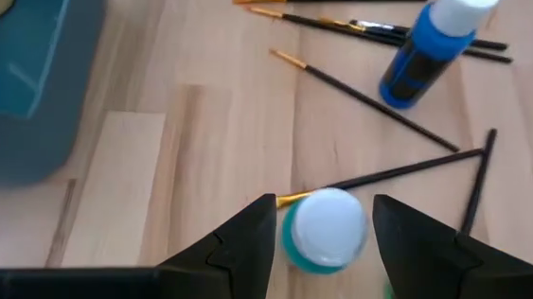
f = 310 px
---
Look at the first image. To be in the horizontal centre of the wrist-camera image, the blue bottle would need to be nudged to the left.
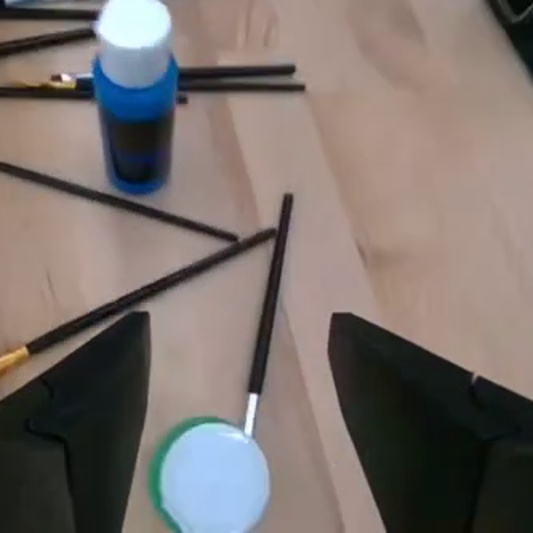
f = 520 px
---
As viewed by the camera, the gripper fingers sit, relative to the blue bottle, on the right.
